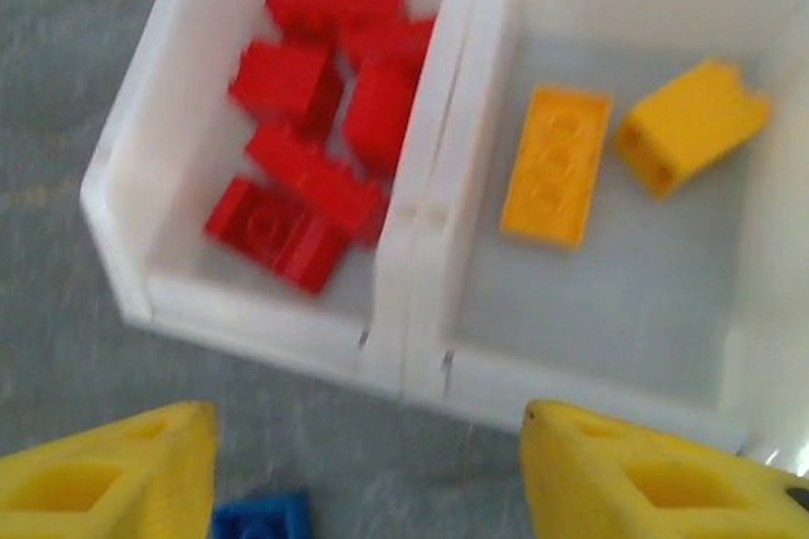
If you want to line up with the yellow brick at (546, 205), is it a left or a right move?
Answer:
right
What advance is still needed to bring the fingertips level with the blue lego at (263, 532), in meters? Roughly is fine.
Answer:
Roughly 0.07 m ahead of the tips.
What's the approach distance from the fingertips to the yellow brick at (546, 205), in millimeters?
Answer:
About 136 mm along the axis.
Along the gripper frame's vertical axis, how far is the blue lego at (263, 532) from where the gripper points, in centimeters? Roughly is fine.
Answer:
It's 12 cm down in the gripper's frame.
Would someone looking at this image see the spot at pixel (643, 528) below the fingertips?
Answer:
Yes.
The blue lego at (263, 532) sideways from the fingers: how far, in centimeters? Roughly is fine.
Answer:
4 cm to the left.
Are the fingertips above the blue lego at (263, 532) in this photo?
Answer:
Yes.
